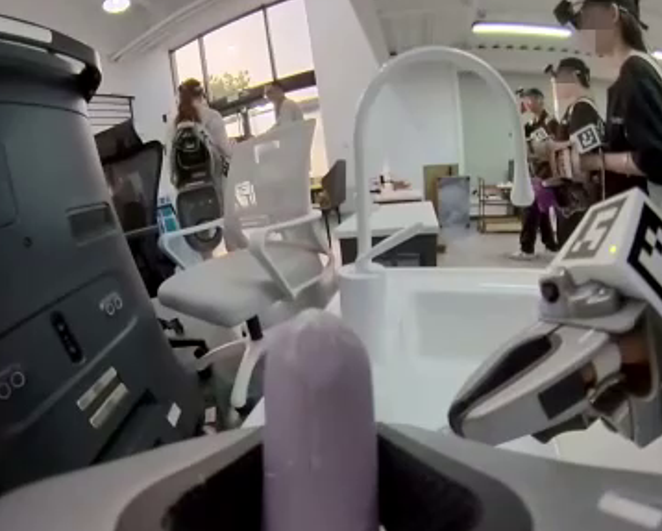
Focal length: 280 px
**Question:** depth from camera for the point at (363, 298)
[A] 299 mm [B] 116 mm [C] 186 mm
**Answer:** [A]

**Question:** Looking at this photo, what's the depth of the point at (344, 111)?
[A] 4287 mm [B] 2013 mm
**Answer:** [A]

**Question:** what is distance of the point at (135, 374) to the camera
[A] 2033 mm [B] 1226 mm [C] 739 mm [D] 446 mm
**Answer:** [D]

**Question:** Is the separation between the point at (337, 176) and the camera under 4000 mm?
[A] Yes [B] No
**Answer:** [A]

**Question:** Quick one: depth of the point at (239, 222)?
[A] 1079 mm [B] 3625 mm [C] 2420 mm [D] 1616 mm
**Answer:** [A]

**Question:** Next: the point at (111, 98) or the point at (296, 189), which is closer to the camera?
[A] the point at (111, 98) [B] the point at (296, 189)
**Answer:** [B]

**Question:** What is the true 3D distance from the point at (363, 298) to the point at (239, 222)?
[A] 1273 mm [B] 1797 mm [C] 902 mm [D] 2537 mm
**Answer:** [C]

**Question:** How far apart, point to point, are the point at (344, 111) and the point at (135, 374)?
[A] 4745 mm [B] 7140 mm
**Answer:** [A]

